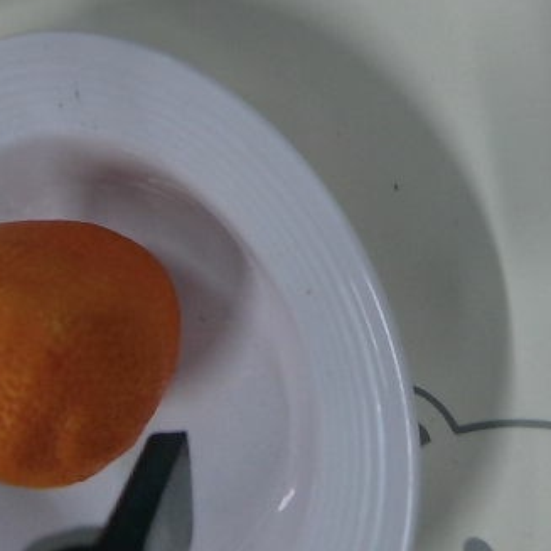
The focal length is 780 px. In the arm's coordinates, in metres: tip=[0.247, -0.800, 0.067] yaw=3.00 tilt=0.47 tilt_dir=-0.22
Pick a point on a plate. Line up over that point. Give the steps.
Plate: pixel (93, 128)
Going straight down, the gripper lands at: (469, 378)
Gap right in the image ≈ -0.102 m
Gap up in the image ≈ 0.070 m
Image right, in the arm's axes = (cos(yaw), sin(yaw)) = (cos(3.00), sin(3.00)) = (-0.990, 0.141)
Image up, in the arm's axes = (-sin(yaw), cos(yaw)) = (-0.141, -0.990)
Move = gap right × image right + gap up × image up = -0.102 × (-0.990, 0.141) + 0.070 × (-0.141, -0.990) = (0.091, -0.084) m
Goal = tip + move = (0.247, -0.800) + (0.091, -0.084) = (0.338, -0.884) m
Distance to move = √(0.091² + (-0.084)²) = 0.124 m
Lined up before moving (within 0.02 m)? 0.124 ≥ 0.02, so no
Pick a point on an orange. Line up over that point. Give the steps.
Orange: pixel (51, 317)
Going straight down, the gripper lands at: (469, 378)
Gap right in the image ≈ -0.090 m
Gap up in the image ≈ 0.023 m
Image right, in the arm's axes = (cos(yaw), sin(yaw)) = (cos(3.00), sin(3.00)) = (-0.990, 0.141)
Image up, in the arm's axes = (-sin(yaw), cos(yaw)) = (-0.141, -0.990)
Move = gap right × image right + gap up × image up = -0.090 × (-0.990, 0.141) + 0.023 × (-0.141, -0.990) = (0.086, -0.035) m
Goal = tip + move = (0.247, -0.800) + (0.086, -0.035) = (0.333, -0.835) m
Distance to move = √(0.086² + (-0.035)²) = 0.093 m
Lined up before moving (within 0.02 m)? 0.093 ≥ 0.02, so no
